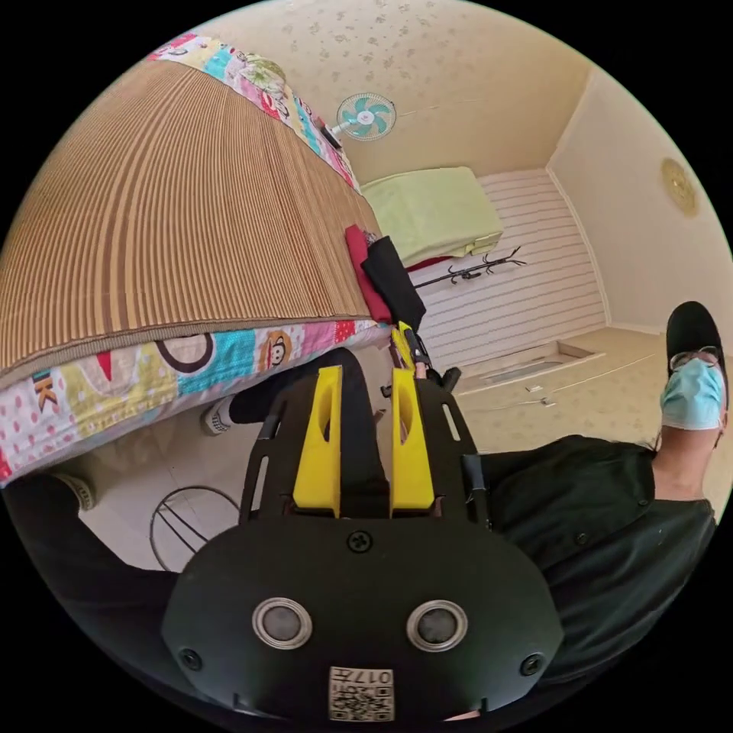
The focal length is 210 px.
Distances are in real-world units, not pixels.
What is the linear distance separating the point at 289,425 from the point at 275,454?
0.014 m

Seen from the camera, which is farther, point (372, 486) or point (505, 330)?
point (505, 330)

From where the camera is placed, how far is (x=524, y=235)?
1.649 m

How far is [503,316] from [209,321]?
2.442 metres

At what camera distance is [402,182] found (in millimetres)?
1582

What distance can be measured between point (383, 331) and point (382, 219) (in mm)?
1607

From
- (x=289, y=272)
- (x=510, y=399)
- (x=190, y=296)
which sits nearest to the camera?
(x=190, y=296)

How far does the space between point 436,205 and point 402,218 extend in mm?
358

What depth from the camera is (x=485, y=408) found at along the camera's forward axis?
1.182 m

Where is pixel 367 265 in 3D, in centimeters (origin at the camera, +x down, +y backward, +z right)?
(-33.4, -61.8, -1.0)

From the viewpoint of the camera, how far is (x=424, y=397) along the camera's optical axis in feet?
0.330

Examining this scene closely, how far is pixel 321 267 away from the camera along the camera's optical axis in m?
0.461

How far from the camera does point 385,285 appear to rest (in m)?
0.655

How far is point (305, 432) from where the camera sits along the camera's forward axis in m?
0.082

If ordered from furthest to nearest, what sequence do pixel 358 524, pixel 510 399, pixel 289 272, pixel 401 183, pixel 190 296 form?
pixel 401 183 > pixel 510 399 > pixel 289 272 > pixel 190 296 > pixel 358 524

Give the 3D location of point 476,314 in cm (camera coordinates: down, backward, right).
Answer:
(-61.8, -206.4, 111.6)

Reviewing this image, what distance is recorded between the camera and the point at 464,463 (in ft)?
0.238

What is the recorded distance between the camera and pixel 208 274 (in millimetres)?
191

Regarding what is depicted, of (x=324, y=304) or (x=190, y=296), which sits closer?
(x=190, y=296)

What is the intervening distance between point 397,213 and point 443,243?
0.512 metres

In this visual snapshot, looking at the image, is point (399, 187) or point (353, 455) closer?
point (353, 455)

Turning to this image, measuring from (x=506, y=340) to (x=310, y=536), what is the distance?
2.515 meters

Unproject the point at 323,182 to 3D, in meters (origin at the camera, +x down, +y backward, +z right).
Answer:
(-0.705, -0.596, -0.175)
